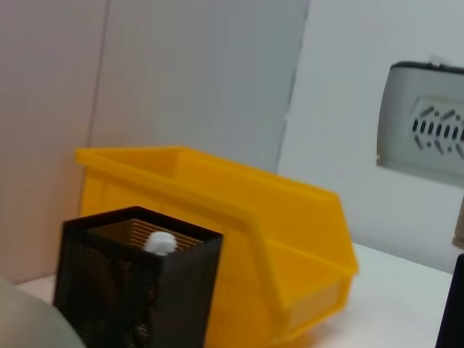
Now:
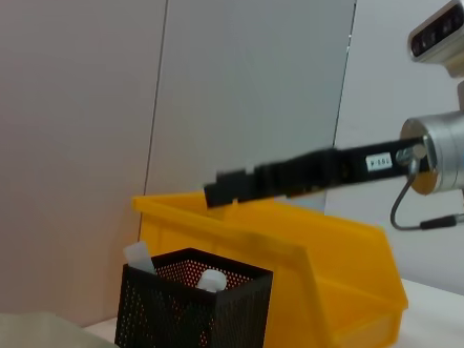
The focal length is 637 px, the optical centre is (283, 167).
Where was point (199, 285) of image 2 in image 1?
[146, 247]
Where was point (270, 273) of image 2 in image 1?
[220, 236]
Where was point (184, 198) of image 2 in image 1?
[132, 152]
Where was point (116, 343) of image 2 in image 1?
[54, 304]
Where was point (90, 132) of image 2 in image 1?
[31, 78]
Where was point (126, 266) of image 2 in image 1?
[66, 223]
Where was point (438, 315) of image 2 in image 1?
[385, 280]
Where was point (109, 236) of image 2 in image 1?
[50, 189]
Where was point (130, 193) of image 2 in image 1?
[74, 145]
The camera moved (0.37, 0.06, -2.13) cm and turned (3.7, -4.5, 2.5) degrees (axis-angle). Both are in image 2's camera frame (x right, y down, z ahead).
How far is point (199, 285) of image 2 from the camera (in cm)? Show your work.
Match in image 1: (146, 247)
Lens distortion: small
Corrected for the turn = (146, 247) rotated by (-3.7, 4.5, -2.5) degrees = (201, 293)
Shift in y = 293 - 285 = 8 px, too small to triangulate
Depth ≈ 37.4 cm
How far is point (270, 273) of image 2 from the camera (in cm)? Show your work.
Match in image 1: (220, 236)
Lens distortion: small
Corrected for the turn = (220, 236) rotated by (-3.7, 4.5, -2.5) degrees = (274, 279)
Shift in y = 279 - 273 = 6 px, too small to triangulate
Depth ≈ 42.7 cm
